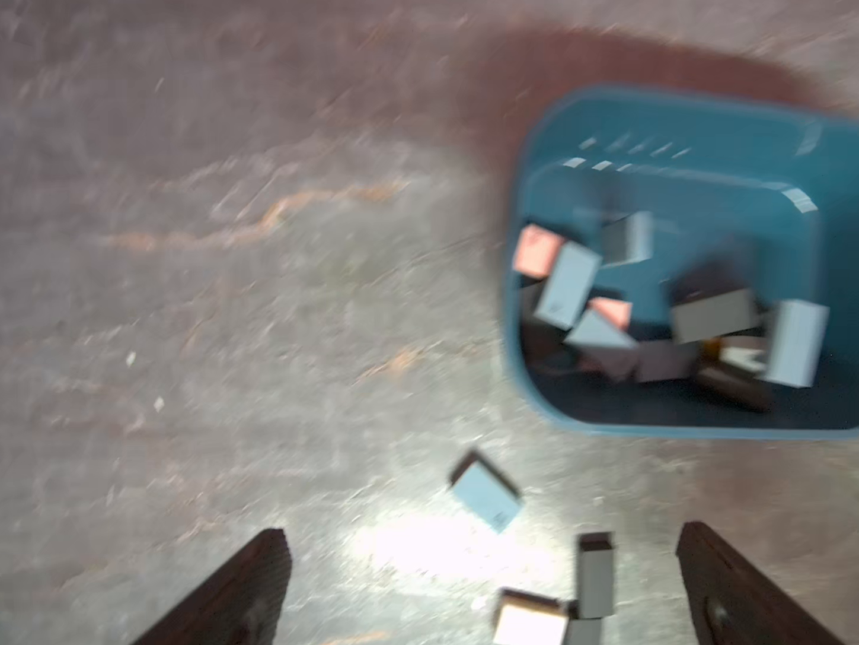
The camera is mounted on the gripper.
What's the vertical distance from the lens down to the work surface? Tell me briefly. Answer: The camera is at 25.9 centimeters.
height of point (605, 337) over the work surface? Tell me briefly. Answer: It's 2.2 centimeters up.
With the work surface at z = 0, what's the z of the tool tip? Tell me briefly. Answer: The tips are 16.7 centimeters up.
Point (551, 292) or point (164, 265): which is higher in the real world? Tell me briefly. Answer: Point (551, 292) is higher.
